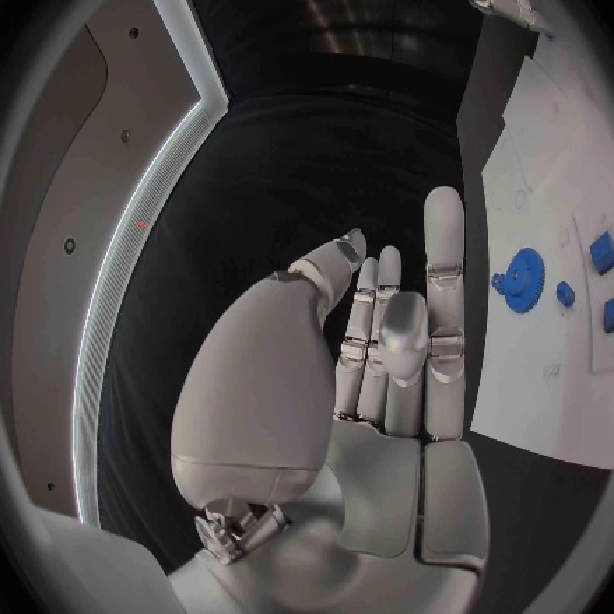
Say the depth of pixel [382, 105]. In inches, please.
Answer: Roughly 26.3 in from the viewpoint.
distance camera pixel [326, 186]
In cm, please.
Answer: Approximately 64.0 cm.
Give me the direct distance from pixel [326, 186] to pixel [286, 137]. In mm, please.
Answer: Estimated: 375 mm.
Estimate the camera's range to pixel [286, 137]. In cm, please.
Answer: Around 78.0 cm.
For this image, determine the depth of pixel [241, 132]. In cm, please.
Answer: That's 93.5 cm.
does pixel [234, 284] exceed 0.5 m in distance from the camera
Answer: Yes.
